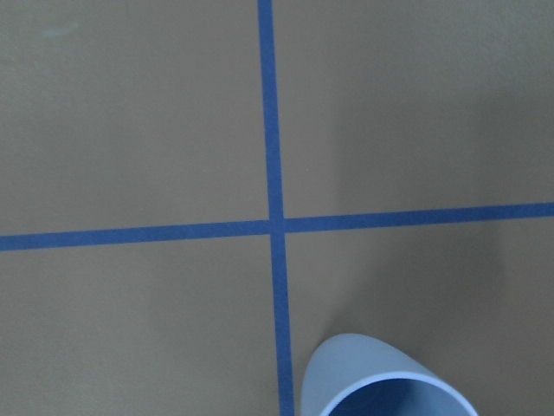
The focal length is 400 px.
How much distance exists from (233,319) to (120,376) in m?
0.08

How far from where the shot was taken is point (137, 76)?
27.2 centimetres

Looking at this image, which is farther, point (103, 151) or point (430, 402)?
point (103, 151)

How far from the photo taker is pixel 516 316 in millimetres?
276

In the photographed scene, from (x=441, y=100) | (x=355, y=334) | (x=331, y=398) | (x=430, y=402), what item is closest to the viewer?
(x=331, y=398)

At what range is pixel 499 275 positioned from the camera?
27.7 cm

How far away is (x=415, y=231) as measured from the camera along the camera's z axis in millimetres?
276

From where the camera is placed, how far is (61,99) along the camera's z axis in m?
0.27

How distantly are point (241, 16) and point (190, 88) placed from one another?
6.2 centimetres

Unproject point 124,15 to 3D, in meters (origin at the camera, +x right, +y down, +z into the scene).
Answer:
(-0.104, -0.133, 0.274)

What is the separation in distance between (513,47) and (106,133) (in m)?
0.29

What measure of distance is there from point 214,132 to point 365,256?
133 mm

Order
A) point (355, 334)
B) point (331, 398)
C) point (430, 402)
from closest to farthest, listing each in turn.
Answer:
point (331, 398), point (430, 402), point (355, 334)

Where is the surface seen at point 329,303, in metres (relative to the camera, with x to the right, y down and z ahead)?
(0.035, 0.063, 0.273)

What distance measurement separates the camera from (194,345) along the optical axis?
10.60 inches

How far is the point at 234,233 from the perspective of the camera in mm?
272

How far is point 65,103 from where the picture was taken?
270 mm

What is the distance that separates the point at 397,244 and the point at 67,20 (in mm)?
272

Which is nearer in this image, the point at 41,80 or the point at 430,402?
the point at 430,402

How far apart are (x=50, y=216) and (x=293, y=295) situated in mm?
171

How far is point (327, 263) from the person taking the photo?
10.76 inches

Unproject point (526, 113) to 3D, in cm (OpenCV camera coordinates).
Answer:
(17.4, -6.8, 28.0)

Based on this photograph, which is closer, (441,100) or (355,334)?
(355,334)
